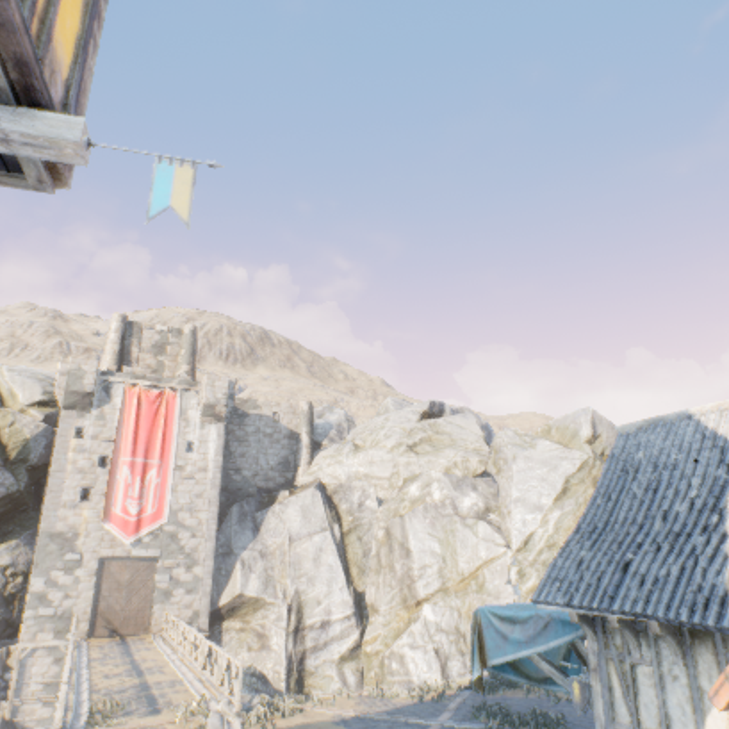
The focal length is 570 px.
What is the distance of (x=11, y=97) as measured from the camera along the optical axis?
12.0 feet

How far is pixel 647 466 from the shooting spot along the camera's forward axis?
372 inches

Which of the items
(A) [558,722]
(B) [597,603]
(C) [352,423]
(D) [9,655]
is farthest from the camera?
(C) [352,423]

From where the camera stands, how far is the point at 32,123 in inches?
147

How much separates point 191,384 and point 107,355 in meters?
7.36

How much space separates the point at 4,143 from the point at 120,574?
32606 millimetres

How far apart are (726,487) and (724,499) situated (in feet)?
0.93

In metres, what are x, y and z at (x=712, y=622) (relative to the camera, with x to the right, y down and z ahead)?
(3.90, 2.89, 6.26)

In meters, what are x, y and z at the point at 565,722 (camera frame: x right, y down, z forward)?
(5.23, 9.24, 14.62)

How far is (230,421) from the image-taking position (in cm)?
3937

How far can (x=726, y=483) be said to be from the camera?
793cm

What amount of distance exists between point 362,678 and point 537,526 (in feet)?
40.6

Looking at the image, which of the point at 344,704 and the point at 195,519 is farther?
the point at 195,519

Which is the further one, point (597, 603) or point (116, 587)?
point (116, 587)

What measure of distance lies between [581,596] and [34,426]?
33.7 m

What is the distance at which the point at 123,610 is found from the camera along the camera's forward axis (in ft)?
103

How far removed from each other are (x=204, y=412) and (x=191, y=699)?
20.1 metres

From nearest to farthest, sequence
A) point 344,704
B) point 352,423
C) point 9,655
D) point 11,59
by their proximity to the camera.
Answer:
point 11,59 → point 344,704 → point 9,655 → point 352,423

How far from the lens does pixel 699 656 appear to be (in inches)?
271

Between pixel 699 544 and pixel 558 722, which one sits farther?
pixel 558 722

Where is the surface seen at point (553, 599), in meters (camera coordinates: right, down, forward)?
(2.89, 3.58, 8.61)

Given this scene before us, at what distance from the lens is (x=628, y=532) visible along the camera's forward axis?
8.63m

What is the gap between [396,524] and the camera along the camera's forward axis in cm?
3461
